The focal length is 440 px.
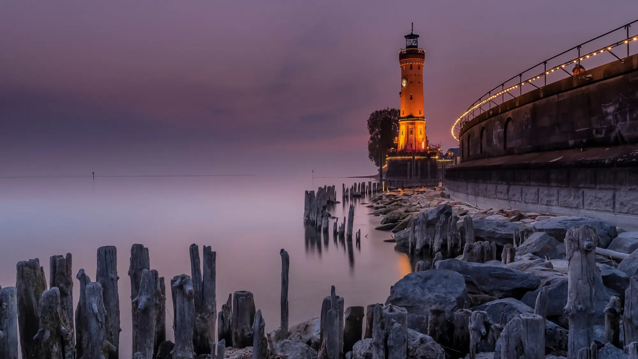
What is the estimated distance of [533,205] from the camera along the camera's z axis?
14.9 m

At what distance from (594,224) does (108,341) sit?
970 cm

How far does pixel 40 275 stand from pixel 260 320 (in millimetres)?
2806

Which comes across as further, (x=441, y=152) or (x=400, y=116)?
(x=441, y=152)

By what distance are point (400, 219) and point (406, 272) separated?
29.4 feet

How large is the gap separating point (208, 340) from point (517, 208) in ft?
44.1

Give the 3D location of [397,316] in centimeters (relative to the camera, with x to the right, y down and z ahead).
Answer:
(69, 120, 384)

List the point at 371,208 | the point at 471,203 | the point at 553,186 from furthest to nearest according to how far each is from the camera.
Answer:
the point at 371,208 → the point at 471,203 → the point at 553,186

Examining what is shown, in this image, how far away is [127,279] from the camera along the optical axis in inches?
465

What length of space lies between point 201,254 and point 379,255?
5.86 metres

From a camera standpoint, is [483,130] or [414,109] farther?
[414,109]

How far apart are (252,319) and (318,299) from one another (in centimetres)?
432

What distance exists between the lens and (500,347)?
173 inches

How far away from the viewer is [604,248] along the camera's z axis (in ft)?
29.2

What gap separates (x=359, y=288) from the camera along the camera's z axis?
36.6 feet

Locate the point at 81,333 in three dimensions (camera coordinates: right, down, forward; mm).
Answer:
(-2895, 1881, 5344)

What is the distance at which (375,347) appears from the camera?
3.93 metres

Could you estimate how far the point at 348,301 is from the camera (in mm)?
9922

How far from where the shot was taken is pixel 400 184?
5738 cm

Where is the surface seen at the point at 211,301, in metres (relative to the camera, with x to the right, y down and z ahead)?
(-1.43, 1.62, 5.83)

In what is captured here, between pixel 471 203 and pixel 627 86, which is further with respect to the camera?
pixel 471 203

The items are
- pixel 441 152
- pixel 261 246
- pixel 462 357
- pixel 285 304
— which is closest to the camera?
pixel 462 357

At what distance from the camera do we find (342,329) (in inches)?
213
